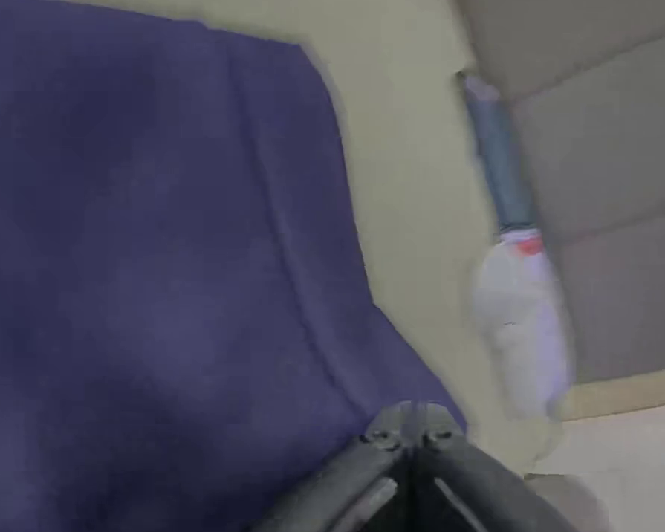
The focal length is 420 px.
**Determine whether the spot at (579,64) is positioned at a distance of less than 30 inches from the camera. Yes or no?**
yes

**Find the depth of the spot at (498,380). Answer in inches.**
11.3 inches, roughly.

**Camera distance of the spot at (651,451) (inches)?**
Estimated at 12.7 inches.

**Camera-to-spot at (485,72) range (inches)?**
Maybe 16.0 inches.

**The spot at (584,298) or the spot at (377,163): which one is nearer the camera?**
The nearer one is the spot at (377,163).

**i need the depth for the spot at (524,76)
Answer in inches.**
It's 14.7 inches away.

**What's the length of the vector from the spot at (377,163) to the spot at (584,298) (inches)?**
The distance is about 10.3 inches.

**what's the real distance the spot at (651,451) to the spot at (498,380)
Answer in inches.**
roughly 9.2 inches

